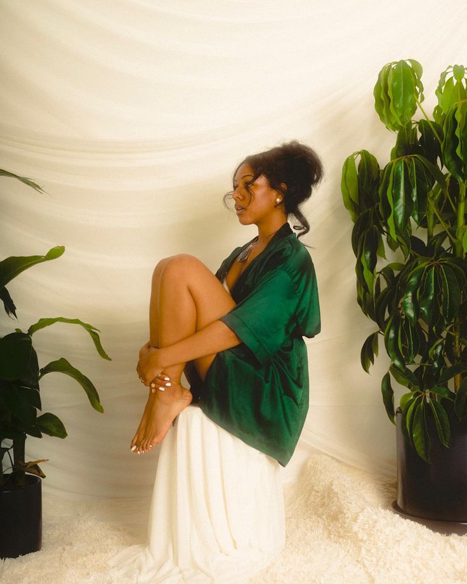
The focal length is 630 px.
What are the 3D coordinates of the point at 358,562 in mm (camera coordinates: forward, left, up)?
(1568, -313, -677)

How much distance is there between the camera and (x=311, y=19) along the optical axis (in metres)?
2.17

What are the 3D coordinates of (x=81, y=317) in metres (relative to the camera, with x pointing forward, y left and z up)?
(2.25, 0.54, -0.09)

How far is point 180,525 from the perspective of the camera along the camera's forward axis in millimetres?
1506

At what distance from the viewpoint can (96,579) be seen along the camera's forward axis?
1471 millimetres

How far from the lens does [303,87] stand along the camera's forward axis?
2.19 meters

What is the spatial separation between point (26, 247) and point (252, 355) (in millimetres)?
1083

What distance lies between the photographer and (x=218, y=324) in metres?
1.55

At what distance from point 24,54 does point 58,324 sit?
0.96 metres

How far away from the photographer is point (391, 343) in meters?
1.81

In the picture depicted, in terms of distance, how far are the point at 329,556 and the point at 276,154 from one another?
1075 mm

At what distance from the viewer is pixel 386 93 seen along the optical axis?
1880mm

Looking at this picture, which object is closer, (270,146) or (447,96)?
(447,96)

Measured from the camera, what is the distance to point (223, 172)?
2.21 meters

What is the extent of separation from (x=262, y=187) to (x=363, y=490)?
106cm

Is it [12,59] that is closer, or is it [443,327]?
[443,327]

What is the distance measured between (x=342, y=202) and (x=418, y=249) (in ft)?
1.11

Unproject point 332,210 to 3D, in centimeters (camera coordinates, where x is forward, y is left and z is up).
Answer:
(216, -34, 28)

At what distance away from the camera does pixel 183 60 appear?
2.21 m

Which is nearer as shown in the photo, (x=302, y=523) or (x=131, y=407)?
(x=302, y=523)

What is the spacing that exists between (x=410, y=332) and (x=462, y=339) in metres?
0.15
